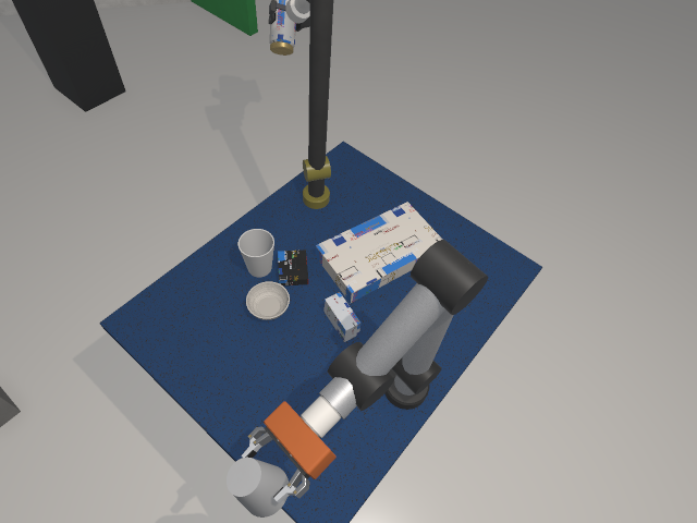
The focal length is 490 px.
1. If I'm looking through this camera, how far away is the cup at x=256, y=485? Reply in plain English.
About 0.73 metres.
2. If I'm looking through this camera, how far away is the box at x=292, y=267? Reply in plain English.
About 1.28 metres.
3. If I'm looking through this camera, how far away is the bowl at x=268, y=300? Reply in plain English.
About 1.25 metres.
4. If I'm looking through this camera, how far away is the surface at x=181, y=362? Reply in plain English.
About 1.14 metres.
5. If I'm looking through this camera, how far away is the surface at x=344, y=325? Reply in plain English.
About 1.16 metres.
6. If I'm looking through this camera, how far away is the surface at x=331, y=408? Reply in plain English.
About 0.79 metres.
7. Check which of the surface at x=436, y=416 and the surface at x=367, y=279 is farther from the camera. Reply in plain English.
The surface at x=436, y=416 is deeper.
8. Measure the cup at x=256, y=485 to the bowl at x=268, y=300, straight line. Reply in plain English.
Best guess: 0.58 metres.
